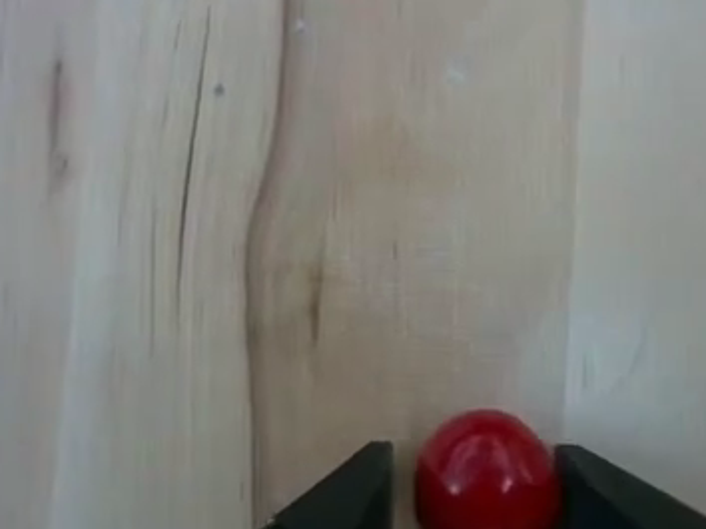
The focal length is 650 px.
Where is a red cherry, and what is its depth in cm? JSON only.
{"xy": [487, 490], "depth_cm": 9.5}
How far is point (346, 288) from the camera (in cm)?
11.2
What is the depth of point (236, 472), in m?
0.110
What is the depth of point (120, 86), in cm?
11.6
